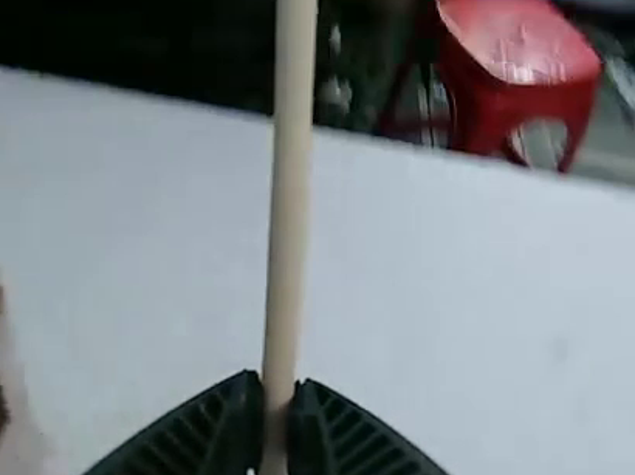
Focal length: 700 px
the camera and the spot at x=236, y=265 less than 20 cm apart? No
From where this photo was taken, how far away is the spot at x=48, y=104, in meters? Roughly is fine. 0.49 m
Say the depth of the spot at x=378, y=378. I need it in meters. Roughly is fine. 0.38 m
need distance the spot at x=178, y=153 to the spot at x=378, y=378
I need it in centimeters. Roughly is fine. 21 cm
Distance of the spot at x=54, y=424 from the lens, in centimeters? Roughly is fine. 33 cm
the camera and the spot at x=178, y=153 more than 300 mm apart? Yes
